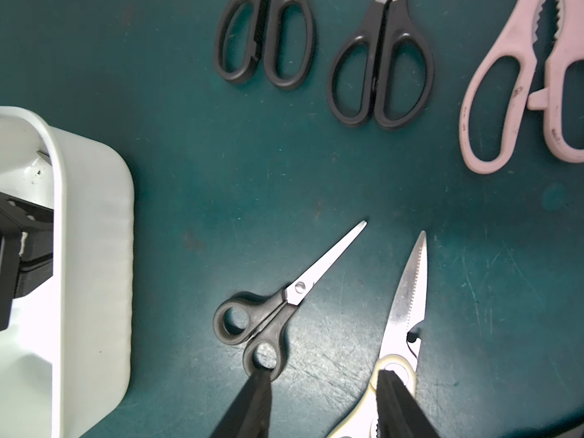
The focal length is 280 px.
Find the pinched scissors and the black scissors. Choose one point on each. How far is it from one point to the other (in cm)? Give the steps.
Pinched scissors: at (580, 43), depth ≈ 15.1 cm
Black scissors: at (381, 38), depth ≈ 18.2 cm
Difference across the image ≈ 10.1 cm
Depth difference = 18.2 − 15.1 = 3.1 cm
Straight-line distance = √(difference across the image² + depth difference²) = √(10.1² + 3.1²) = 10.6 cm
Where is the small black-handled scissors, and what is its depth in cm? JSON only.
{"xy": [269, 315], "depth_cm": 21.2}
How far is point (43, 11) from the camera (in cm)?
27.8
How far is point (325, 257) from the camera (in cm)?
20.1
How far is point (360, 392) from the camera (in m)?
0.198
